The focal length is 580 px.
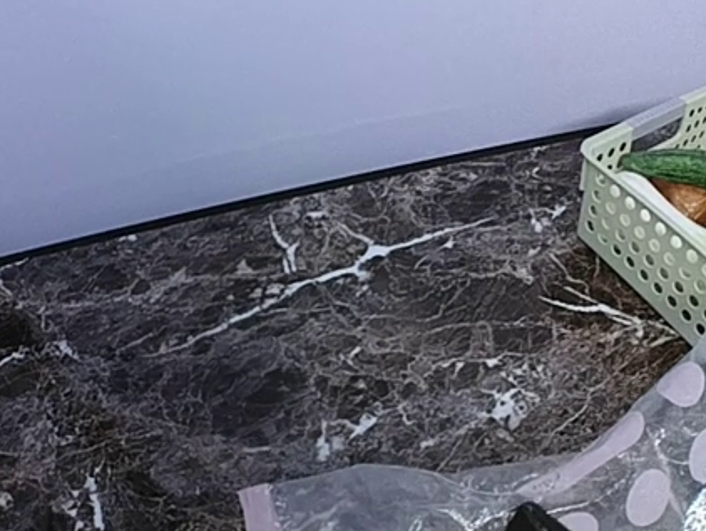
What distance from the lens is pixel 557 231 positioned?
0.450 m

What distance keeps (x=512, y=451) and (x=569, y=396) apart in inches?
2.20

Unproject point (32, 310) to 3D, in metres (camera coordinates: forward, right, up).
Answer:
(0.427, -0.266, -0.040)

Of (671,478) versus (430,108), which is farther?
(430,108)

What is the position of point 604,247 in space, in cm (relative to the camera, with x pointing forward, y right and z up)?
(41.5, 19.4, 1.2)

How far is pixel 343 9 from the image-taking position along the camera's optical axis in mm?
426

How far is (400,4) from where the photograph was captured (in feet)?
1.421

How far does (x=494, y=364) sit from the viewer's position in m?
0.372

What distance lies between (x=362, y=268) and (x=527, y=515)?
1.147ft

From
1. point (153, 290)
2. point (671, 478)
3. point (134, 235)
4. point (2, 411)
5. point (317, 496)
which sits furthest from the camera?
point (134, 235)

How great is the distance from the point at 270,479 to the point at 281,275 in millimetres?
165

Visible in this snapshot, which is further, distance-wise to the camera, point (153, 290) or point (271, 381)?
point (153, 290)

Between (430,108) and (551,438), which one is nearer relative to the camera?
(551,438)

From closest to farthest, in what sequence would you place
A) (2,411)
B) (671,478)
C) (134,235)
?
1. (671,478)
2. (2,411)
3. (134,235)

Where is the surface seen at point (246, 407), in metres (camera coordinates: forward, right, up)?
(0.361, -0.067, -0.093)

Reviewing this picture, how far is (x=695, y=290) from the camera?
1.123 feet

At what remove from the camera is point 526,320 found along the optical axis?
0.394 metres

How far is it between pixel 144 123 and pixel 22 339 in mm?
207

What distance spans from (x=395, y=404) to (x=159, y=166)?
0.290m

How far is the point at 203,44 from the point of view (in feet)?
1.363

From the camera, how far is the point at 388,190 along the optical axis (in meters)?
0.498

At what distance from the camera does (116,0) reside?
0.372 metres

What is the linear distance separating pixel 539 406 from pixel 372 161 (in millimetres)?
280
